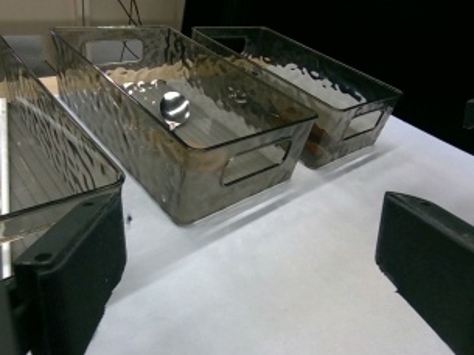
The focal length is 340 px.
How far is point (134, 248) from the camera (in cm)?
25.2
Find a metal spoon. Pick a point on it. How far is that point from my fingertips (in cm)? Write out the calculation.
Where the fingertips would meet: at (253, 209), depth ≈ 11.4 cm
Metal spoon: at (173, 106), depth ≈ 39.1 cm
Ahead = object depth - fingertip depth = 39.1 - 11.4 = 27.7 cm
Right of the fingertips ≈ -7.0 cm
Down from the fingertips ≈ -10.1 cm
Straight-line distance = sqrt(ahead^2 + right^2 + down^2) = sqrt(27.7^2 + (-7.0)^2 + (-10.1)^2) = 30.3 cm
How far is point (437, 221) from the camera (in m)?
0.076
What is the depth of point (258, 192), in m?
0.333
